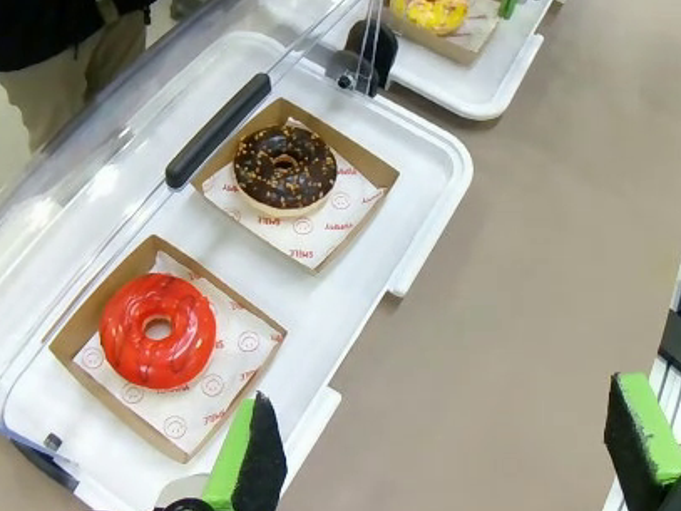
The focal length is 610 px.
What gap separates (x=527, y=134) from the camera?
63.3cm

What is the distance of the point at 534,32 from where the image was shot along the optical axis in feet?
2.226

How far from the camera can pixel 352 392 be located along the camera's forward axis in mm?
486

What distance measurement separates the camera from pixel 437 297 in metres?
0.534

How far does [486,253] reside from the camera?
56.0cm

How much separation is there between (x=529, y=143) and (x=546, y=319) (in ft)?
0.665

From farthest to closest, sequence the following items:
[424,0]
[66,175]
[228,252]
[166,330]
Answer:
[424,0] > [228,252] > [166,330] > [66,175]

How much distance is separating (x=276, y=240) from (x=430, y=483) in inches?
9.53

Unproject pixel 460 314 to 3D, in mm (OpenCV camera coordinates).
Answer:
(106, 53, 529)

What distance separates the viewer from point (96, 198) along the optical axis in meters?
0.346

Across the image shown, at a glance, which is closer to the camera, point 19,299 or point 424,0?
point 19,299

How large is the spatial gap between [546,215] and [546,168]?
6.0cm

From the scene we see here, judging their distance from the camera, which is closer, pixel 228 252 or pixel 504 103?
pixel 228 252

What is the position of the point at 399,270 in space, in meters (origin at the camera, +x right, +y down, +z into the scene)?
(0.049, 0.013, 0.510)

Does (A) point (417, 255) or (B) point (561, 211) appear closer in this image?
(A) point (417, 255)

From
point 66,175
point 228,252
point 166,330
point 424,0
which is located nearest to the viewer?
point 66,175

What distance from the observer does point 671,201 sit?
2.040ft

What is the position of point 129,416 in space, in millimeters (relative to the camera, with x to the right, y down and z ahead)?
(-158, 121, 426)

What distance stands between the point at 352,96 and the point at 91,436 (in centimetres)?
39.9

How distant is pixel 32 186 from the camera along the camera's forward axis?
36.4 centimetres

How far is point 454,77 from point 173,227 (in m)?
0.345

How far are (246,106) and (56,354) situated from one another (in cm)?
25.2

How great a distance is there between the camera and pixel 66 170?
367 mm
